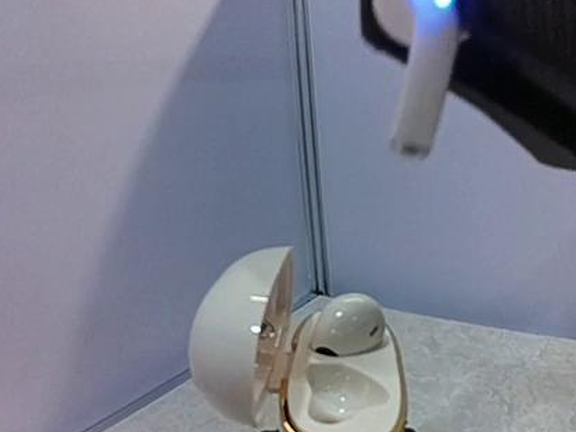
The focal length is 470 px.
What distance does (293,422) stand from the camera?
0.240 feet

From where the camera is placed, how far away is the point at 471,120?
0.795 meters

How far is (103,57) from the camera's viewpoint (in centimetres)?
63.0

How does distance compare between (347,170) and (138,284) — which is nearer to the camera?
(138,284)

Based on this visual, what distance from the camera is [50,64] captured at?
56.6cm

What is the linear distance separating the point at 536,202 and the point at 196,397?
664 mm

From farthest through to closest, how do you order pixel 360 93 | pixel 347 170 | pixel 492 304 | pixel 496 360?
pixel 347 170 > pixel 360 93 > pixel 492 304 > pixel 496 360

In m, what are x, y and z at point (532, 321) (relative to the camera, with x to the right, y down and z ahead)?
(0.464, 0.206, 0.807)

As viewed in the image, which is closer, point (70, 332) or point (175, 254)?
point (70, 332)

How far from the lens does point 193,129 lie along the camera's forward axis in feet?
2.570

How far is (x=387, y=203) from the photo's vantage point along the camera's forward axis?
37.34 inches

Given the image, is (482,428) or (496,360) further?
(496,360)

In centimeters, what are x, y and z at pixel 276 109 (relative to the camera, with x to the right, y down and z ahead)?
(-2.4, -21.7, 94.7)

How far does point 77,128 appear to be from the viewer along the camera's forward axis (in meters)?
0.612

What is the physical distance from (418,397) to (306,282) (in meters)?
0.472

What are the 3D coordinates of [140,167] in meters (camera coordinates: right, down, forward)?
(-0.227, -0.074, 0.704)

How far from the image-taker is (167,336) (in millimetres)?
765

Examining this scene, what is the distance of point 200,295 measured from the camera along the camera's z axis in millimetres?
822

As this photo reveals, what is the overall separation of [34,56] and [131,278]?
0.357m

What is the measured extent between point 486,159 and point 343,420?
815mm

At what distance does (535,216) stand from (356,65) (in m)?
0.457

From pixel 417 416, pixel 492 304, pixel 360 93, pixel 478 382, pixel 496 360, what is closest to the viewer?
pixel 417 416

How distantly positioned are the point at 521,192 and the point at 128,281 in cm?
68.0
